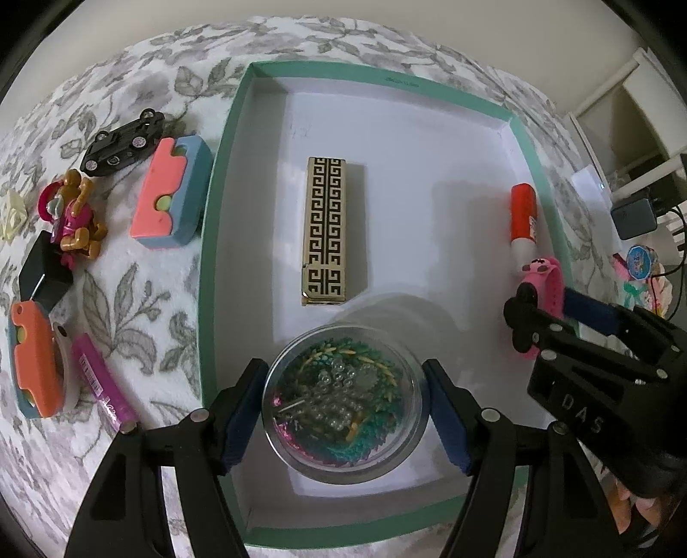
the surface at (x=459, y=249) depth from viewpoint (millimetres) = 152
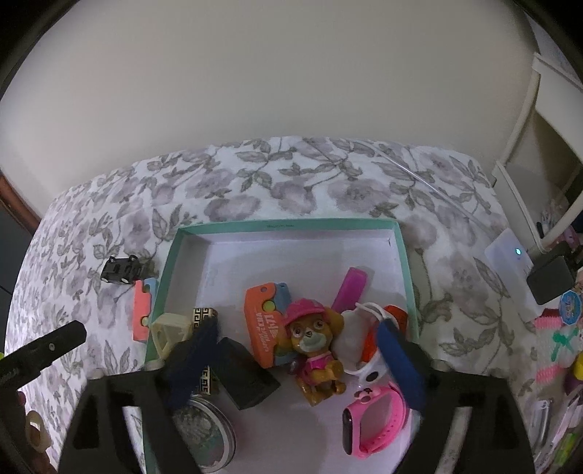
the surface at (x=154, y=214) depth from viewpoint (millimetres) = 268
